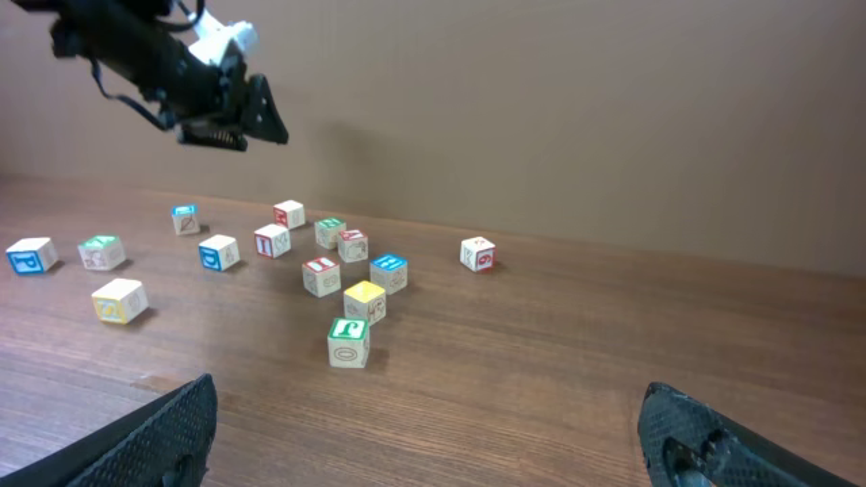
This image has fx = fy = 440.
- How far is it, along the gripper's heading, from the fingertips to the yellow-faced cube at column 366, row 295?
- approximately 285 mm
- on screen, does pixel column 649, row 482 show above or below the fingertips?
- below
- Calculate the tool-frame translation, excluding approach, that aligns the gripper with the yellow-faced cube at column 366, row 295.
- 61 mm to the left and 147 mm down
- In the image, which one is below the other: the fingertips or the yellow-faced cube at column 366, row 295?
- the fingertips
